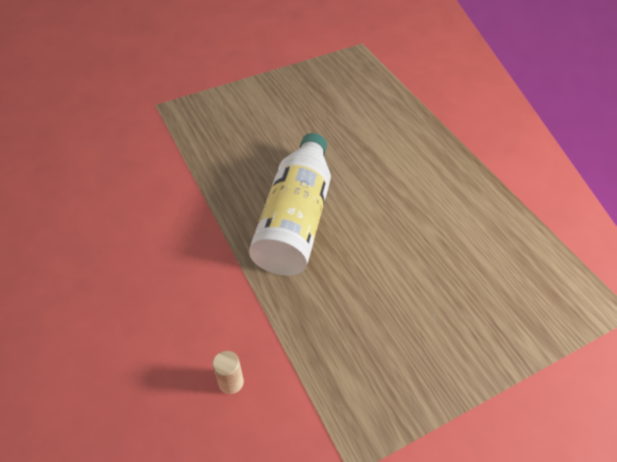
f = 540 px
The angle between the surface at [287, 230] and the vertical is 76°.
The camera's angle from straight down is 38°.
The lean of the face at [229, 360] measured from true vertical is 90°.
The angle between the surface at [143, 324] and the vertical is 90°.
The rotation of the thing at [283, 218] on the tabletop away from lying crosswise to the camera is 77°.
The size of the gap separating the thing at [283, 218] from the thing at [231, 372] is 10.8cm.
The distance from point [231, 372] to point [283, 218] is 15.3cm.
